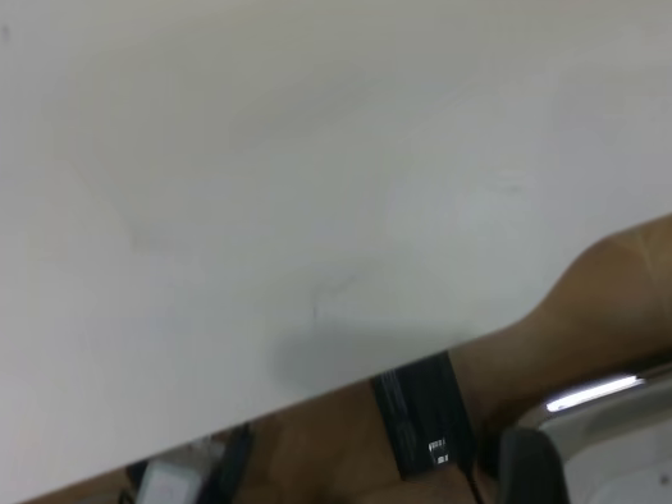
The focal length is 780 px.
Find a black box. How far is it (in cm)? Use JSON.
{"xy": [424, 412], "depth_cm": 146.1}
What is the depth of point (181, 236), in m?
0.372
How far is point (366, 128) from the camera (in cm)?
37.3
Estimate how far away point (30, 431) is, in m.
0.371
